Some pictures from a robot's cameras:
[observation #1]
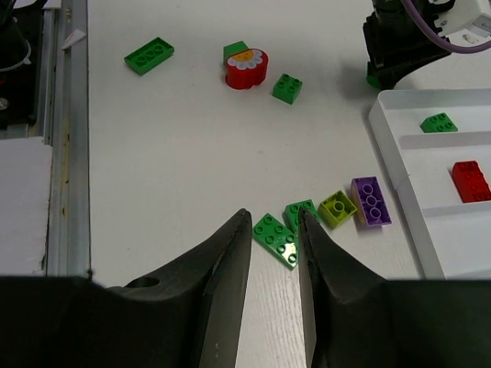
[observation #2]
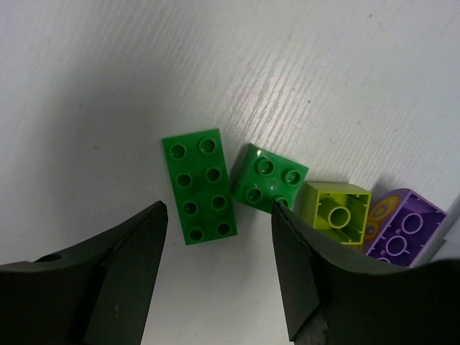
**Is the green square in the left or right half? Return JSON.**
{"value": "right"}

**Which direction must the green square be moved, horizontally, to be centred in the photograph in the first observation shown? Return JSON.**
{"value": "left"}

